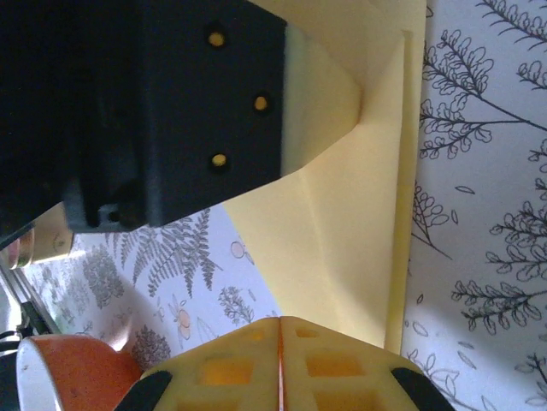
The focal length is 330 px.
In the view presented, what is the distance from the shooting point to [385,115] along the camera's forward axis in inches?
4.07

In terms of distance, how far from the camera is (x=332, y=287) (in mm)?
123

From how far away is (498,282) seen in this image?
0.088 metres

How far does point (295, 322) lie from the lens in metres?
0.085

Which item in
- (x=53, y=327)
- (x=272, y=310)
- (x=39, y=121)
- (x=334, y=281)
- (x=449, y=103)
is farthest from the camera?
(x=53, y=327)

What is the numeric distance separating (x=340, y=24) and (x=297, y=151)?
55mm

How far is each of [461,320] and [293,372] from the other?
60mm

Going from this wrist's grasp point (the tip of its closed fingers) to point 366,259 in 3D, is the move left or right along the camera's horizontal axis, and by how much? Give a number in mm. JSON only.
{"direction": "right", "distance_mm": 29}

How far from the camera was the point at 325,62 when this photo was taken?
8.4cm

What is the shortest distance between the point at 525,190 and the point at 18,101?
113 mm

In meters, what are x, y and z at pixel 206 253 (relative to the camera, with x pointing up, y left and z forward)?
(-0.025, 0.036, 0.171)

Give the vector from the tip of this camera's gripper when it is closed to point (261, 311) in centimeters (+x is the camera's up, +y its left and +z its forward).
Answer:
(-1.2, 0.8, 5.6)

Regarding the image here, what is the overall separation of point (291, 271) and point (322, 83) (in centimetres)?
7.7

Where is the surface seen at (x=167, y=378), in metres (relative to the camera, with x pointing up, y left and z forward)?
(-0.032, 0.020, 0.061)

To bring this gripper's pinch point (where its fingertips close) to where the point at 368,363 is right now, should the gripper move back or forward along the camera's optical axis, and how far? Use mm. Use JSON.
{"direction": "back", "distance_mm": 28}

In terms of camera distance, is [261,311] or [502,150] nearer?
[502,150]

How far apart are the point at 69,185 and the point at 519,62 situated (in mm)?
112

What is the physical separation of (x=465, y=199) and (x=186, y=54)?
80mm

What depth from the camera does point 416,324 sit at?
104 millimetres

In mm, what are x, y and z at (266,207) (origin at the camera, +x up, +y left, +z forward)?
(-1, 4, 140)

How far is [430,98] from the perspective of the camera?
0.094 meters

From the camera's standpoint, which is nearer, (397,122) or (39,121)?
(39,121)

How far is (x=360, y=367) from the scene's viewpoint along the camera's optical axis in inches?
2.58

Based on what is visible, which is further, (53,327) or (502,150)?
(53,327)

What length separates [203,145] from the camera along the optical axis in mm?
77

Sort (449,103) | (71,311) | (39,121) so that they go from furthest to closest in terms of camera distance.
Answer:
(71,311)
(449,103)
(39,121)

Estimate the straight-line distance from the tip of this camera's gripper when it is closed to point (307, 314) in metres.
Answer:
0.041
